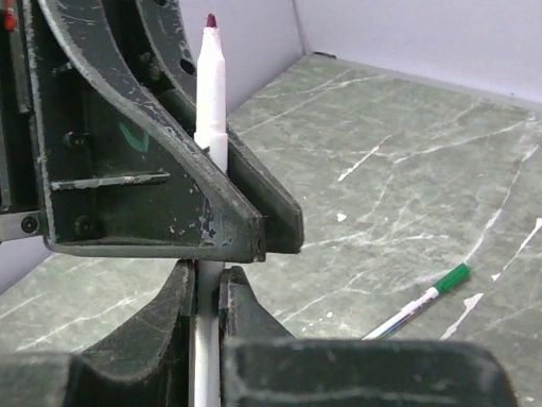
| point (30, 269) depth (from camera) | 67 centimeters |
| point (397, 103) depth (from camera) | 70 centimeters |
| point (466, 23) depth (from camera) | 64 centimeters |
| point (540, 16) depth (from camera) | 57 centimeters |
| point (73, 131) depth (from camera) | 15 centimeters |
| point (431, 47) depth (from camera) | 70 centimeters |
